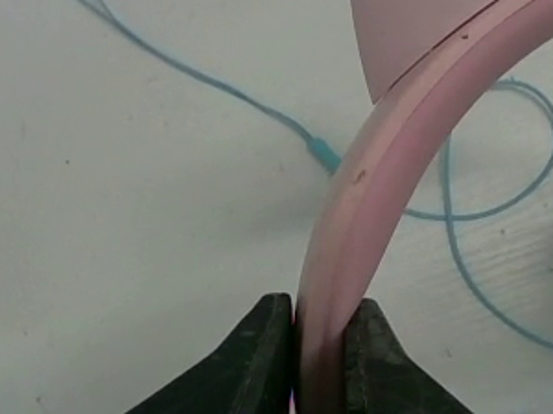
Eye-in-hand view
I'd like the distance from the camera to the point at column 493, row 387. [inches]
about 12.2 in
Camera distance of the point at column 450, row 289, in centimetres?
about 31.9 cm
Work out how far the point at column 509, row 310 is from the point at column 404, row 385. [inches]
about 9.4 in
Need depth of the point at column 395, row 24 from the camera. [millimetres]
about 133 mm
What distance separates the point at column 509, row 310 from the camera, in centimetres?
about 31.4 cm
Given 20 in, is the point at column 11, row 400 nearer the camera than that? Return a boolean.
true
